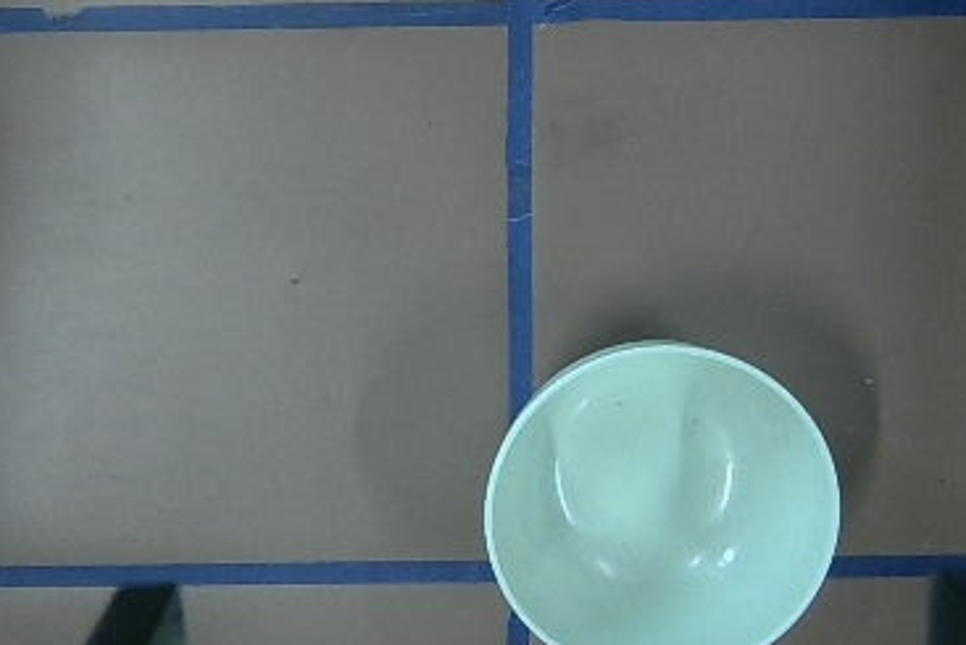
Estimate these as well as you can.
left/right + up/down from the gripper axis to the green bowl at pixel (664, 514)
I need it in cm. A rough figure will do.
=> Move the gripper 7 cm to the right and 13 cm down.
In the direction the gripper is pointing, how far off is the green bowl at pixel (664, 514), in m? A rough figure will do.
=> I'd say 0.34 m.
